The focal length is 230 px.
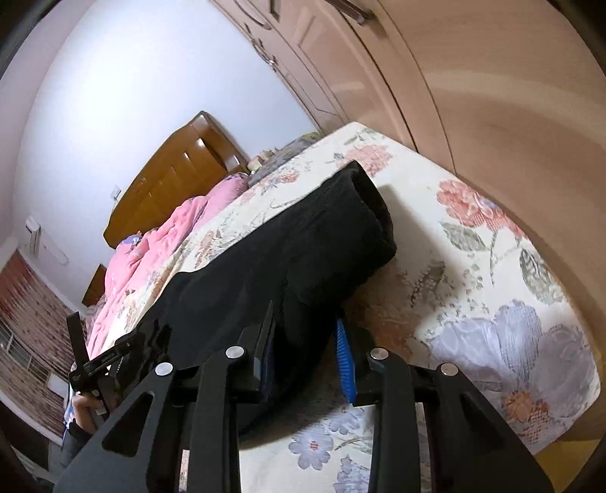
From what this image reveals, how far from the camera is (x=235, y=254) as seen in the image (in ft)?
0.970

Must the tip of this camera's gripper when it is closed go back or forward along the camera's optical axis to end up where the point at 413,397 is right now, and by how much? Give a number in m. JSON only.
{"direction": "back", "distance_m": 0.076}

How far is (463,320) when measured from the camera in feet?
0.387

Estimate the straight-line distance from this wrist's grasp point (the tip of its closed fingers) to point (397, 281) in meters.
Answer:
0.080

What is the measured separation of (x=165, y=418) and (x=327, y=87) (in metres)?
0.616

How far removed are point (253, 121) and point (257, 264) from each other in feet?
5.701

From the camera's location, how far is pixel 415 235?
182mm

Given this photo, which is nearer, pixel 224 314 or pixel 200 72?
pixel 224 314

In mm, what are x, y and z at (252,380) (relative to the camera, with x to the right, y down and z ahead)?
(-17, 42, 68)

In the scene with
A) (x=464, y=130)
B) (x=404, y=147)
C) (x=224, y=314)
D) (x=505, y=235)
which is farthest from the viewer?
(x=404, y=147)

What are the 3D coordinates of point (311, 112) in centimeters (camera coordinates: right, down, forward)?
(3.8, -80.2, 118.7)

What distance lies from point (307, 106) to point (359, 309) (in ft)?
4.227

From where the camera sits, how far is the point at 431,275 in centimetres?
15.2

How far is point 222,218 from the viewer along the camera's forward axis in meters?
0.526

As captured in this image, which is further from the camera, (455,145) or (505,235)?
(455,145)

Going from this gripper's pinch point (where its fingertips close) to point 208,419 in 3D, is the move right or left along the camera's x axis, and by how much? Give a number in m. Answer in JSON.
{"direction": "left", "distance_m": 0.026}

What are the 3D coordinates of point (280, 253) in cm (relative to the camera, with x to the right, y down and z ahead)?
(-2.3, 0.1, 22.0)

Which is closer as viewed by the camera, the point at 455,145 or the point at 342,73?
the point at 455,145

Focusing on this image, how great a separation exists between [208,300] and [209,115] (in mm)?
1789

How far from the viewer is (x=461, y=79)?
108 millimetres

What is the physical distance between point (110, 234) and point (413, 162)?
2824mm

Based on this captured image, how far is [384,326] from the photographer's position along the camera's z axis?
0.495 feet

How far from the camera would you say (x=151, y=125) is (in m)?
1.453

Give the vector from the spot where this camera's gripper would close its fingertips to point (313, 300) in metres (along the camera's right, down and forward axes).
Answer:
(0.003, -0.009, 0.002)

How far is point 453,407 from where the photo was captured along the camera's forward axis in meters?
0.048

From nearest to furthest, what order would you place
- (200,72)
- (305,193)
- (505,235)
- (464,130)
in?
(505,235), (464,130), (305,193), (200,72)

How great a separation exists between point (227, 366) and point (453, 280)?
0.485ft
